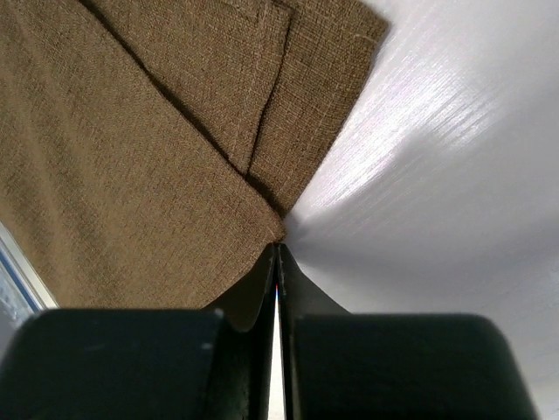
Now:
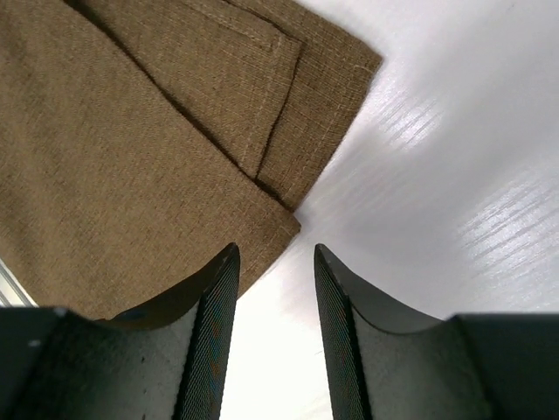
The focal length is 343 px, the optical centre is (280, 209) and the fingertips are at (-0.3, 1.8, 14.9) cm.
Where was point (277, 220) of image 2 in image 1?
[267, 219]
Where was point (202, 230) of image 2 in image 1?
[193, 227]
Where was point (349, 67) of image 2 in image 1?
[349, 37]
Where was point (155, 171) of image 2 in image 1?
[147, 162]
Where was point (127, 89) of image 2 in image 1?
[115, 75]
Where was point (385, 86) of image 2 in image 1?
[392, 58]
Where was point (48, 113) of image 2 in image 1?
[49, 100]
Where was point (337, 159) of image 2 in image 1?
[339, 148]
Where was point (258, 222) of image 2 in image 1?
[249, 220]
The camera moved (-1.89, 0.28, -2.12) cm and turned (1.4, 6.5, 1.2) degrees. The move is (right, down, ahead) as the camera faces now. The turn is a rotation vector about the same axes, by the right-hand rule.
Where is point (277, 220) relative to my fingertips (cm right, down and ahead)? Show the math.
In image 1: (267, 219)
Lens distortion: small
With the camera's turn undone = (267, 219) rotated by (-1.4, -6.5, -1.2) degrees = (228, 228)
Shift in x = 228 - 277 = -49 px
Pixels from centre = 228 - 280 = -52 px
Depth = (focal length × move right - pixels from centre × move ahead) / shift = (343 × (-1.89) - (-52) × (-2.12)) / (-49) = (-648.27 - 110.24) / (-49) = -758.51 / (-49) = 15.5 cm
Right of the camera = (x - centre x) × depth / focal length = (277 - 280) × 15.5 / 343 = -0.1 cm
Down from the camera = (y - centre y) × depth / focal length = (220 - 209) × 15.5 / 343 = 0.5 cm
Offset = (right, down, depth) - fingertips = (-0.1, 0.5, 15.5) - (-0.3, 1.8, 14.9) = (0.2, -1.3, 0.6) cm
Is that point where the fingertips would close? maybe
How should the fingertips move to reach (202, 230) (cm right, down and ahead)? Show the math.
In image 1: (193, 227)
Lens distortion: small
With the camera's turn undone = (193, 227) rotated by (-1.4, -6.5, -1.2) degrees = (150, 239)
Shift in x = 150 - 202 = -52 px
Pixels from centre = 150 - 280 = -130 px
Depth = (focal length × move right - pixels from centre × move ahead) / shift = (343 × (-1.89) - (-130) × (-2.12)) / (-52) = (-648.27 - 275.6) / (-52) = -923.87 / (-52) = 17.8 cm
Right of the camera = (x - centre x) × depth / focal length = (202 - 280) × 17.8 / 343 = -4.0 cm
Down from the camera = (y - centre y) × depth / focal length = (230 - 209) × 17.8 / 343 = 1.1 cm
Offset = (right, down, depth) - fingertips = (-4.0, 1.1, 17.8) - (-0.3, 1.8, 14.9) = (-3.7, -0.7, 2.9) cm
Is that point where the fingertips would close? no
